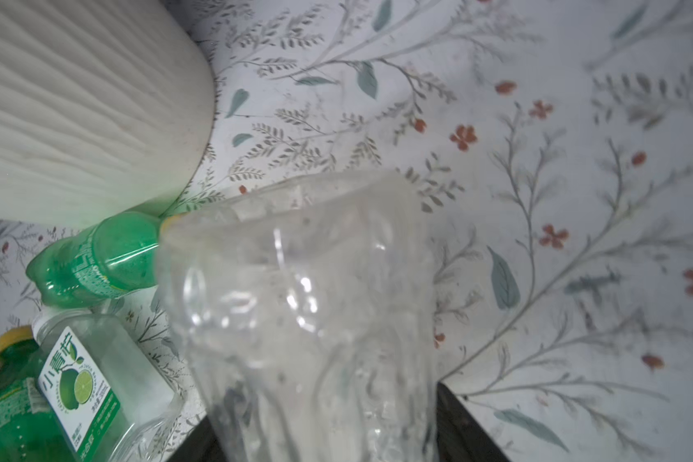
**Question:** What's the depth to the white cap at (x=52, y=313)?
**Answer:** 244 mm

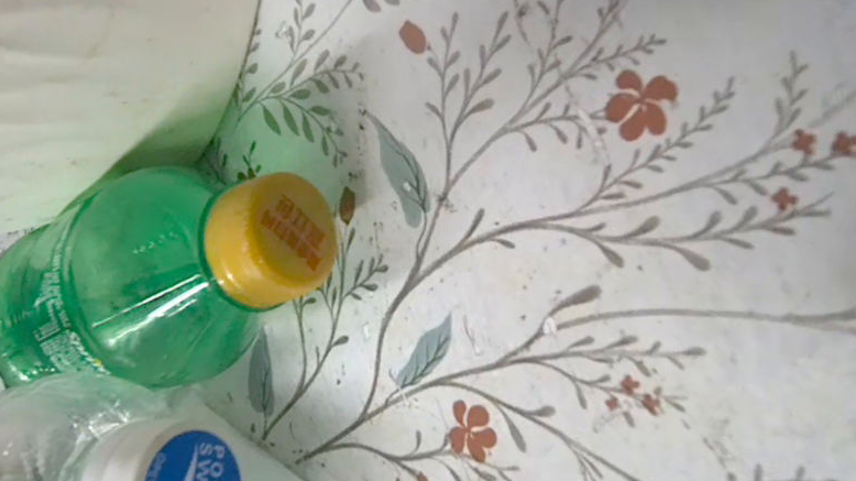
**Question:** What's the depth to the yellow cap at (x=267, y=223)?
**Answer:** 178 mm

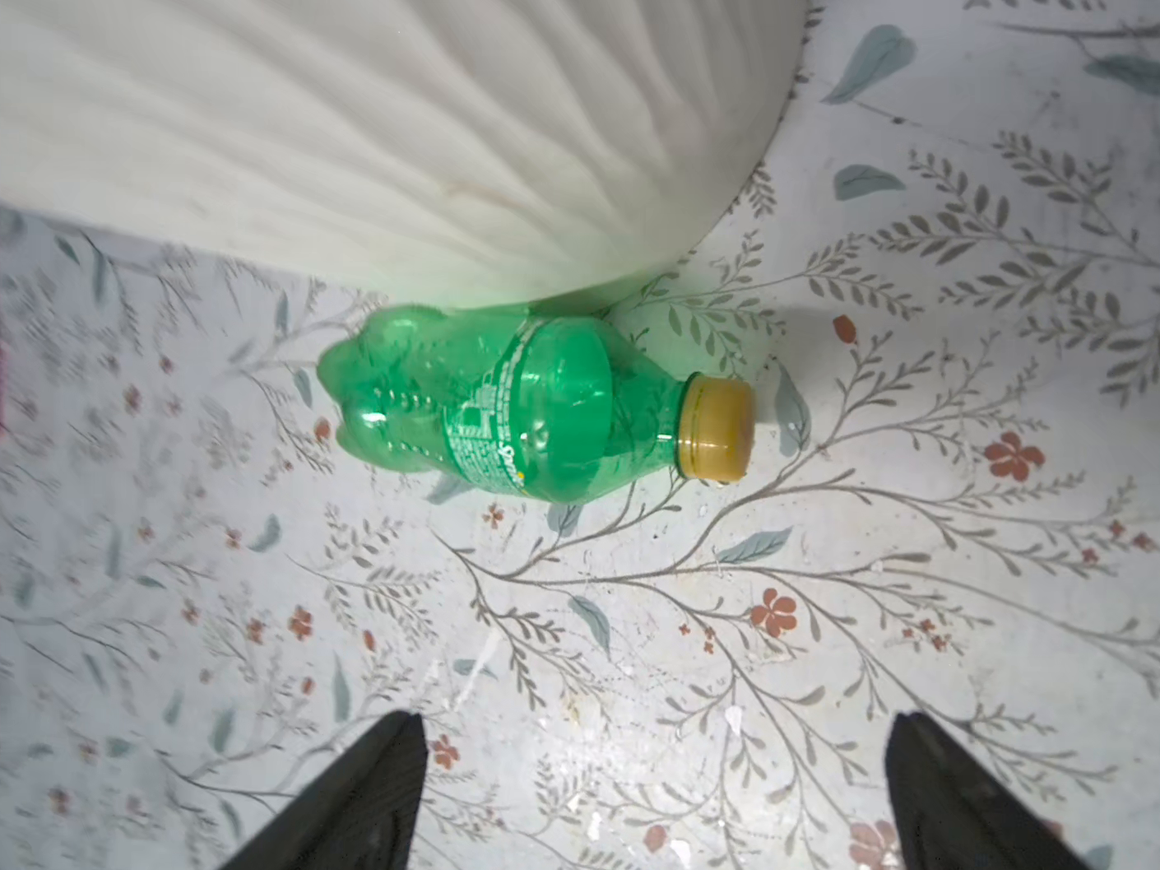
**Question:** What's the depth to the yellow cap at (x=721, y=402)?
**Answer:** 163 mm

